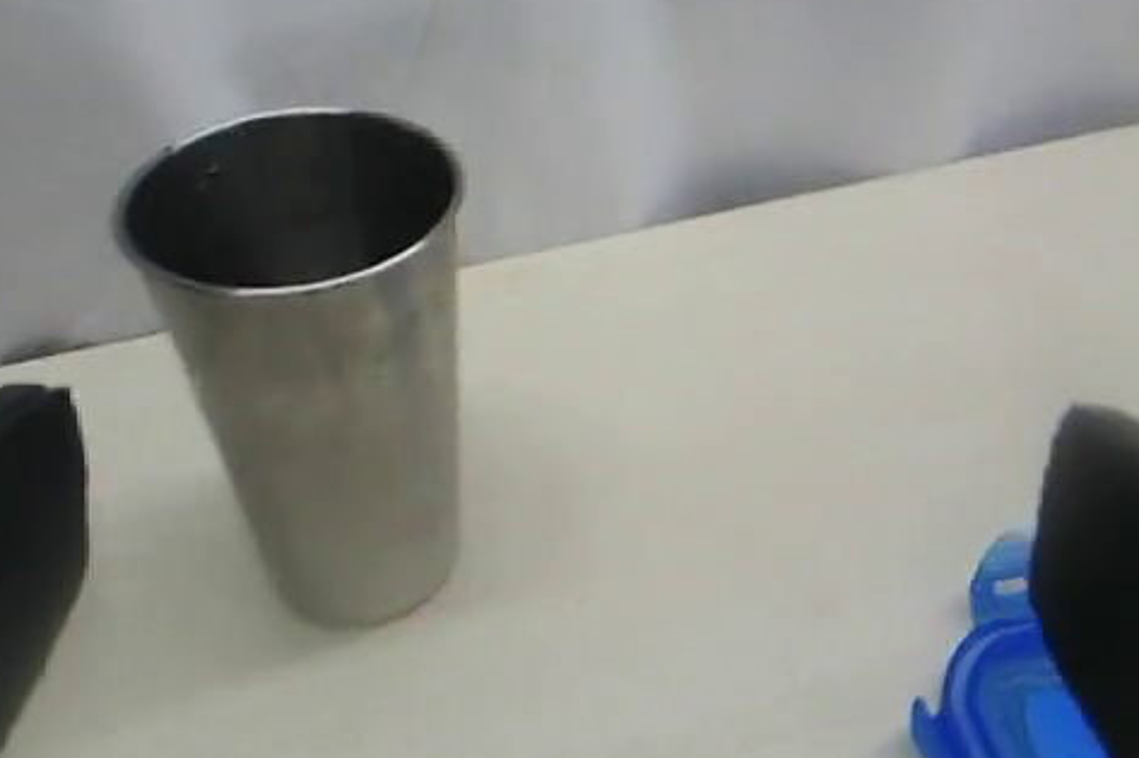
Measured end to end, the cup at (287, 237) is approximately 15.1 cm.
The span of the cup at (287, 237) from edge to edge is 7.2 cm.
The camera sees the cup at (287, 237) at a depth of 35.7 cm.
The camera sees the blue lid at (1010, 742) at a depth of 32.4 cm.
